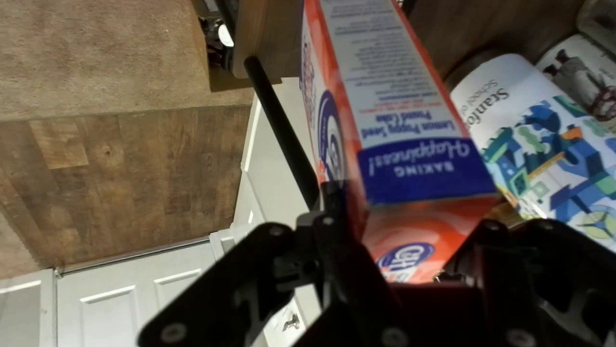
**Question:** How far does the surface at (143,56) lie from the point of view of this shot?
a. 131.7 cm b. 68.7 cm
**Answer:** a

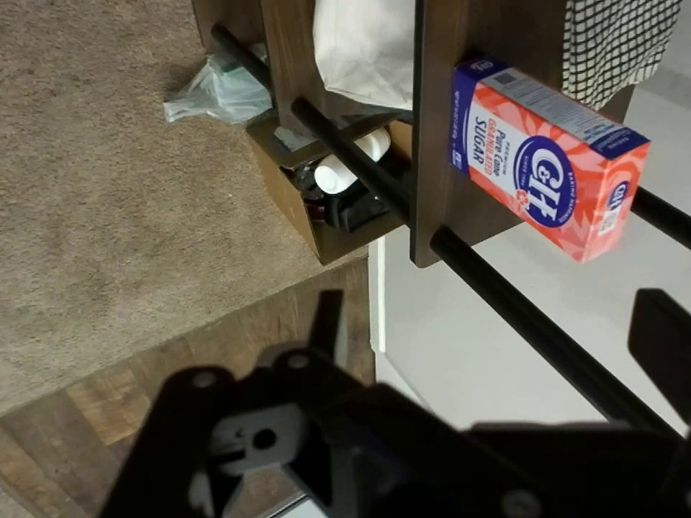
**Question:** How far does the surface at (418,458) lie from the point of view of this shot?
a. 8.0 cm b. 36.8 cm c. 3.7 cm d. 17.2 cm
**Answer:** a

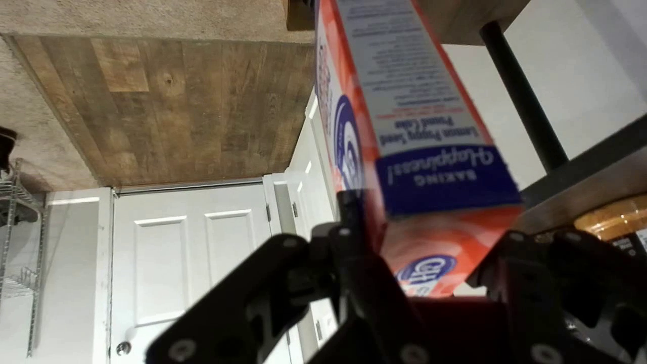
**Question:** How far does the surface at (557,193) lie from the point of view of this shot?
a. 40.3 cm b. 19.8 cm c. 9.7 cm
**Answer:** b

